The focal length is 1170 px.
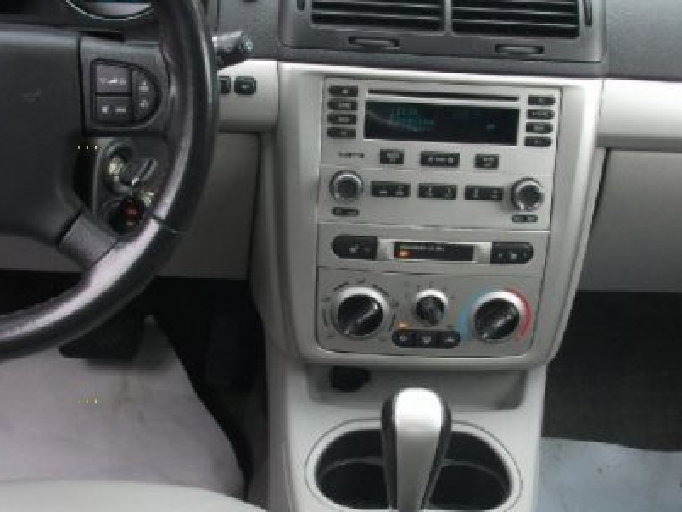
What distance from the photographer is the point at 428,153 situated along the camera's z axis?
4.39 feet

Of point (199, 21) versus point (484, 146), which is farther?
point (484, 146)

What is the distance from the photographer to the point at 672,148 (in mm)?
1409

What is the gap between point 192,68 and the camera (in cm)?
106

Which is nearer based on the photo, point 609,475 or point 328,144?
point 328,144

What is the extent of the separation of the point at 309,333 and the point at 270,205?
0.17m

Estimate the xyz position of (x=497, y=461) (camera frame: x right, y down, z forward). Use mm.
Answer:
(207, 272, 1520)

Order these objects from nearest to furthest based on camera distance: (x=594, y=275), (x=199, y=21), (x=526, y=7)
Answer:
(x=199, y=21) → (x=526, y=7) → (x=594, y=275)

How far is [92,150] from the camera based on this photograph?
1223 mm

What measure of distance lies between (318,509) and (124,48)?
0.62 meters

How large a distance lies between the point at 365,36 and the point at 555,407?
0.96 metres

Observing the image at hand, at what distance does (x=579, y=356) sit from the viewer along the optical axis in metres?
2.10

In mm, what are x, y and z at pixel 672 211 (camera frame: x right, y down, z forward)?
(434, -59, 1505)

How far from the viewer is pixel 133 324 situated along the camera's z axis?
76.9 inches

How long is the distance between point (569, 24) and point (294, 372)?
58 cm

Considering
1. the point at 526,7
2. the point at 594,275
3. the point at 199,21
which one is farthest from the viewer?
the point at 594,275

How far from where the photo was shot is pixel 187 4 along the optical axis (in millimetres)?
1053

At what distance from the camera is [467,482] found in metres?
1.57

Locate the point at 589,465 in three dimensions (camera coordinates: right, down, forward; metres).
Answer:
(0.42, 0.36, 1.94)

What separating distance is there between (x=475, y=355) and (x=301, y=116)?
15.2 inches

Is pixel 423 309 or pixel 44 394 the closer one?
pixel 423 309

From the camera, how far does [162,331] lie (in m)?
2.02

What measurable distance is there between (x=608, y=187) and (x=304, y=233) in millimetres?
392
